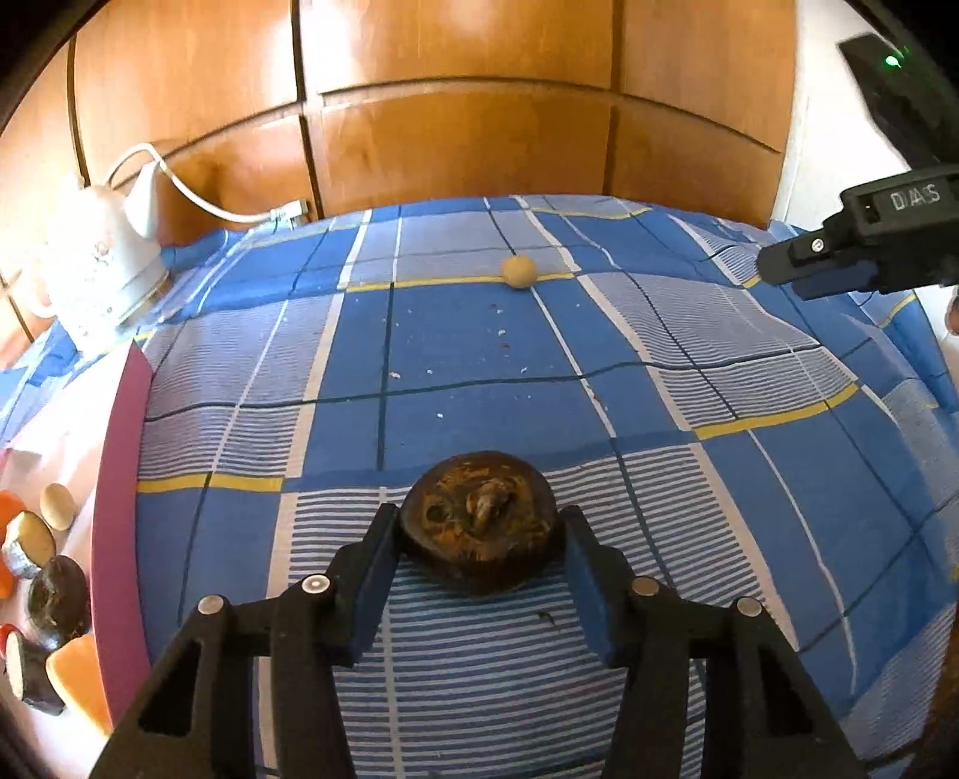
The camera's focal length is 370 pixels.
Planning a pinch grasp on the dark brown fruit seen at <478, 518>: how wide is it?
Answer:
I'd say 4.5 centimetres.
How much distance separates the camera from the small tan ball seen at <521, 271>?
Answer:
I'd say 22.8 centimetres.
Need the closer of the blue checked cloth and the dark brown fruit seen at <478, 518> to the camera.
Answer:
That would be the dark brown fruit.
